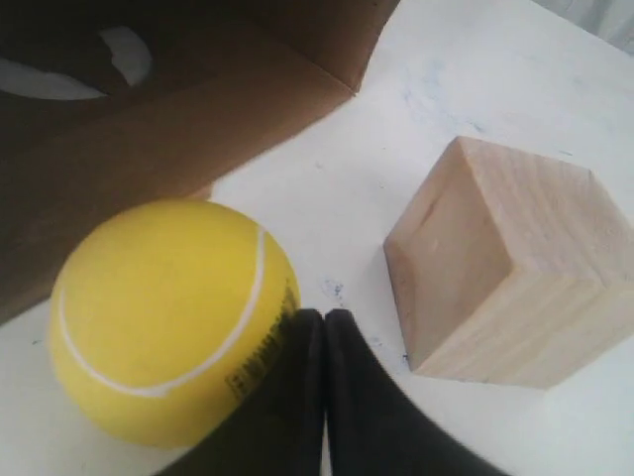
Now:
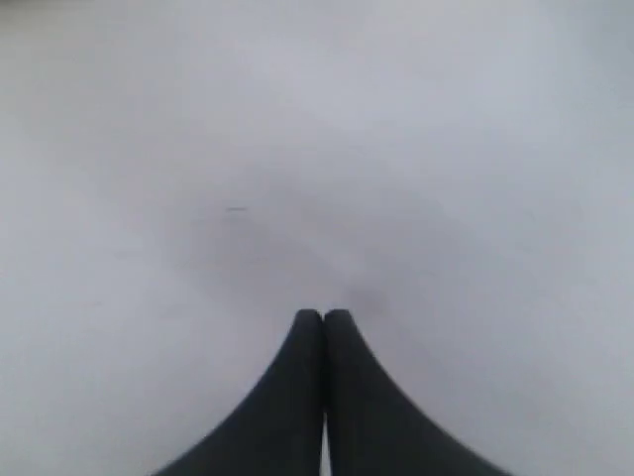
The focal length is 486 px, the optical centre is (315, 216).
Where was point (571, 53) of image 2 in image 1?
[573, 441]
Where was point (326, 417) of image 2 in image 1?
on the gripper
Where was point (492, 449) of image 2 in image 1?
out of view
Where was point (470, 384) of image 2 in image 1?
out of view
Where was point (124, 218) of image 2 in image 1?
out of view
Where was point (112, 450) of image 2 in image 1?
out of view
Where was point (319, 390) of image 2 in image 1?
on the gripper
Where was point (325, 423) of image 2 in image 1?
on the gripper
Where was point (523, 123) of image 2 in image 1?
out of view
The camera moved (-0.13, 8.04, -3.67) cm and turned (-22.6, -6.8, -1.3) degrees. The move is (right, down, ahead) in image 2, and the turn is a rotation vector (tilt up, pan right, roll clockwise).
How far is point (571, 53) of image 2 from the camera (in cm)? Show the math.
Match in image 1: (573, 441)
Lens distortion: small
With the camera's turn undone = (573, 441) rotated by (22.6, 6.8, 1.3) degrees = (619, 249)
Shift in y = 249 - 53 = 196 px
Pixels from centre = 249 - 216 = 33 px
Depth = (focal length × move down - pixels from centre × move ahead) / shift = (486 × 8.04 - 33 × (-3.67)) / 196 = (3907.44 - (-121.11)) / 196 = 4028.55 / 196 = 20.6 cm
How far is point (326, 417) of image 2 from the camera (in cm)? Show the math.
Match in image 1: it moves with the camera, so can't triangulate
Depth by eye ≈ 9.5 cm
